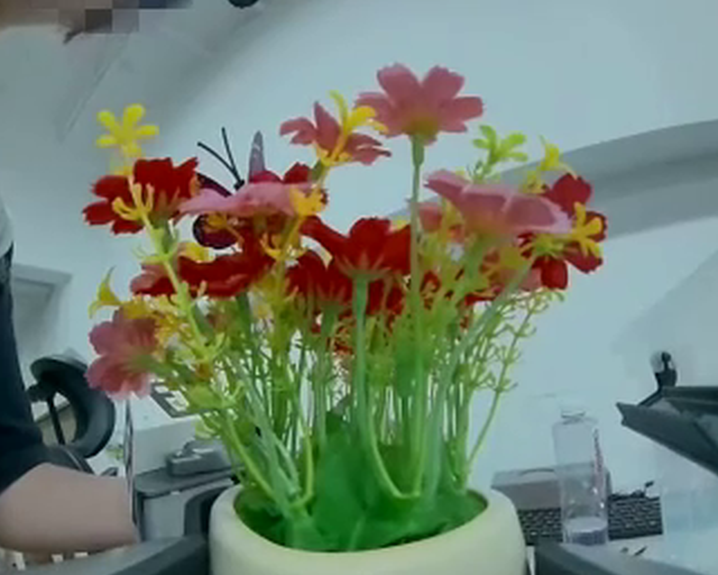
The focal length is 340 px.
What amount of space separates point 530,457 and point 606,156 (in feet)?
2.429

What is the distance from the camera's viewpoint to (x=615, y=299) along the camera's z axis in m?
0.683

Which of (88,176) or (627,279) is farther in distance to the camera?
(88,176)

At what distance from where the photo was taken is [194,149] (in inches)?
64.91

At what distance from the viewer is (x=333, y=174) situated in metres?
1.057

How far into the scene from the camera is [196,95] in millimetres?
1823

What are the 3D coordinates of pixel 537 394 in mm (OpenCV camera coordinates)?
(428, 236, 721)

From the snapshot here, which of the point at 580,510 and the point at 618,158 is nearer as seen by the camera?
the point at 580,510

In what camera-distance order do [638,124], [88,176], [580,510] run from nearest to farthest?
[580,510], [638,124], [88,176]

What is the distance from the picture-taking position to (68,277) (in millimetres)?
2024

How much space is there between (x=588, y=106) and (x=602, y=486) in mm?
798

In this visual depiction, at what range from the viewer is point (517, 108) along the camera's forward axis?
30.94 inches

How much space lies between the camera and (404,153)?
928mm

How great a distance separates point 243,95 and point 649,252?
164.1 centimetres

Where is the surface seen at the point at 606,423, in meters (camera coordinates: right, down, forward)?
(0.565, 0.275, 0.616)

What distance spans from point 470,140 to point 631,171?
1.355ft

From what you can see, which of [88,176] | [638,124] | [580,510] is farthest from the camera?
[88,176]

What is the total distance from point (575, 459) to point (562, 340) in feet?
1.452

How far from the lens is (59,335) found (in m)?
1.949

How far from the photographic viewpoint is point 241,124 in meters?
1.442

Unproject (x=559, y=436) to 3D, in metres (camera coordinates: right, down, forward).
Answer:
(0.264, 0.181, 0.369)

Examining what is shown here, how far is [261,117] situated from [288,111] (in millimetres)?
156
